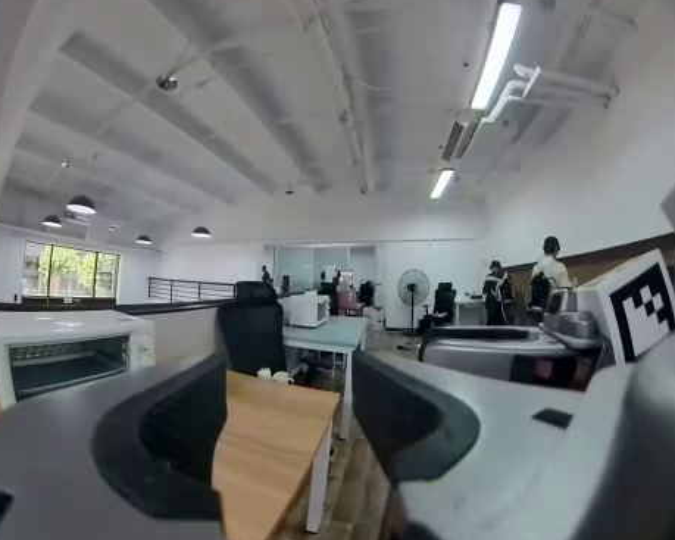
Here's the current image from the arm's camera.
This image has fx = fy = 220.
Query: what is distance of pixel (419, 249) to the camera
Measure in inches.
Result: 207.5
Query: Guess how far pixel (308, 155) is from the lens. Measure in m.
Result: 3.979
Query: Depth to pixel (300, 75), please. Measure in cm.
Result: 209.9
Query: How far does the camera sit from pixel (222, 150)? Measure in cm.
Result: 355.1
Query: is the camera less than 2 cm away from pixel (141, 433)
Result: No.
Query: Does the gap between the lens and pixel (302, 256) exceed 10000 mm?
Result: No.
